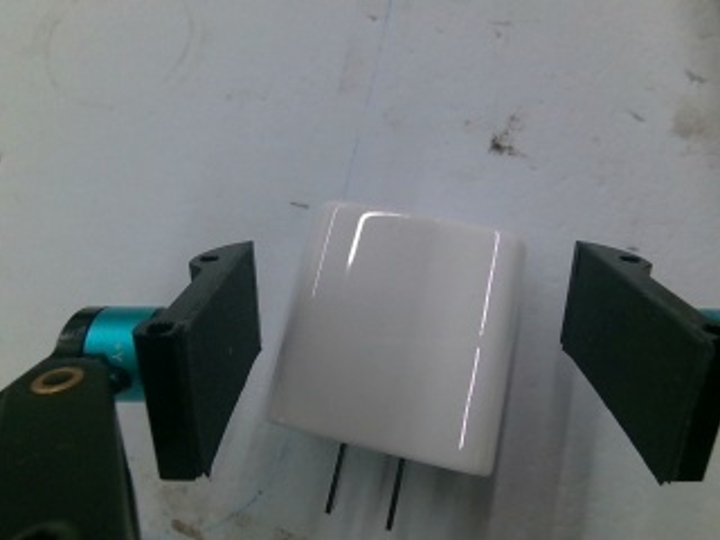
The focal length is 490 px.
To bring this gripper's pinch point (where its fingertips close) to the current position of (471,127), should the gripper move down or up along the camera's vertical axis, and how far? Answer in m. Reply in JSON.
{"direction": "up", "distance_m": 0.048}

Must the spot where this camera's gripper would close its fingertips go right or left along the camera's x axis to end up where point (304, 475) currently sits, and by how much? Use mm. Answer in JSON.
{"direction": "left", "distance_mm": 25}

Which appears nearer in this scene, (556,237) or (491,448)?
(491,448)

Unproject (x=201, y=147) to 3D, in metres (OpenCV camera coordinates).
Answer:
(-0.047, -0.037, 0.146)

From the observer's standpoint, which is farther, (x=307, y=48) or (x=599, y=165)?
(x=307, y=48)

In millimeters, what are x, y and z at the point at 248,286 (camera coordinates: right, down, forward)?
(-22, 3, 99)

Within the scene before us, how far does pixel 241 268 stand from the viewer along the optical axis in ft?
0.31

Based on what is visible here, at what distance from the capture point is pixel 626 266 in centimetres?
8.5

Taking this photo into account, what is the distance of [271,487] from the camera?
120mm

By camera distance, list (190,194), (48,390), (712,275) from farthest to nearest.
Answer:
1. (190,194)
2. (712,275)
3. (48,390)

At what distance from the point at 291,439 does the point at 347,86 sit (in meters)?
0.10

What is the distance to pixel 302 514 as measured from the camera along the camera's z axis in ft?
0.39

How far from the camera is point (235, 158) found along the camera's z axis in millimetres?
144

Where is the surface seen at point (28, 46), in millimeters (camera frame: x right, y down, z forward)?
(-111, -75, 164)

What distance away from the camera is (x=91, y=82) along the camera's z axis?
0.515 feet

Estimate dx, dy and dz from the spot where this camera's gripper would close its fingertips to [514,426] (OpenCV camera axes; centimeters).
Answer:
(2.5, 3.0, 0.4)

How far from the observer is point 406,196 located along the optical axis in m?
0.14

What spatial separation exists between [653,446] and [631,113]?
96 mm

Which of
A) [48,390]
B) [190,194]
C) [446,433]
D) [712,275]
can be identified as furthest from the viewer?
[190,194]

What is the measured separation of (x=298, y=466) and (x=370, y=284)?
5.2cm

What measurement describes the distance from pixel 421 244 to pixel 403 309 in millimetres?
14

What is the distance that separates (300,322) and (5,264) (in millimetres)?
102

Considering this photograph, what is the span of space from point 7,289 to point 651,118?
0.19 meters

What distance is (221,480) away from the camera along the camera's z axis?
0.12 m

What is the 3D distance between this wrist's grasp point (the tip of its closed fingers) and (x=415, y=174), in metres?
0.04

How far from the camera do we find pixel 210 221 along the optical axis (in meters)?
0.14
